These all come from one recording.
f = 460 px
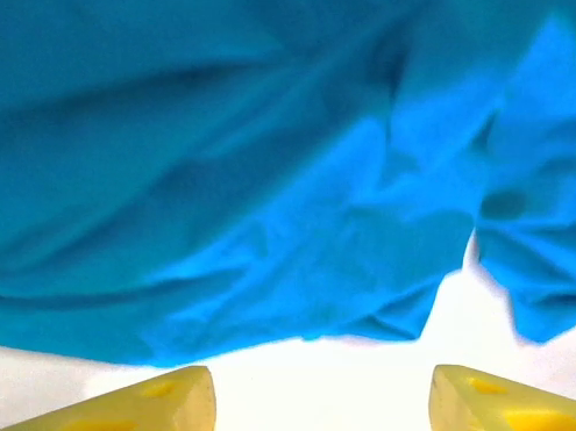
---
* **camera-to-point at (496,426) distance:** 6.4 cm
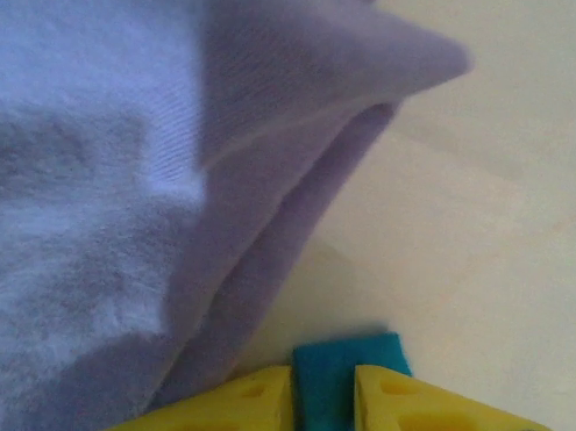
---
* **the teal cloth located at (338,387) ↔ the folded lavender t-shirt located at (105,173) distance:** 5.9 cm
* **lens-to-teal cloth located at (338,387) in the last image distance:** 8.8 cm
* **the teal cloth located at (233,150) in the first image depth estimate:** 16.0 cm
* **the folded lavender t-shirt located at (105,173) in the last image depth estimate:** 5.7 cm
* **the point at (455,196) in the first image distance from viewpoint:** 20.5 cm
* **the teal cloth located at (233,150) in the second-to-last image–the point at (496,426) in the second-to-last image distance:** 12.0 cm
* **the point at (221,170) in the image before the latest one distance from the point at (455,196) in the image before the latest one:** 10.9 cm
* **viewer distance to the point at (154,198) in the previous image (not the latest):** 15.9 cm
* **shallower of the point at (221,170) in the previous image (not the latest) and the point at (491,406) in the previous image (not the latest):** the point at (491,406) in the previous image (not the latest)
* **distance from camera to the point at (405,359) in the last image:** 9.2 cm
